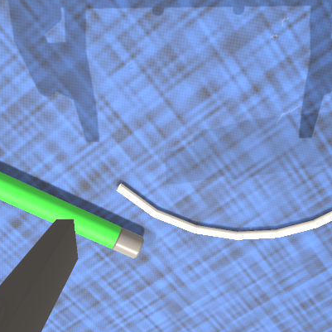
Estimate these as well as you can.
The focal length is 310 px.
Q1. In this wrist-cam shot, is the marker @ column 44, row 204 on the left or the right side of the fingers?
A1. left

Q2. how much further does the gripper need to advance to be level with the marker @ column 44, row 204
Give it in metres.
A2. ~0.043 m

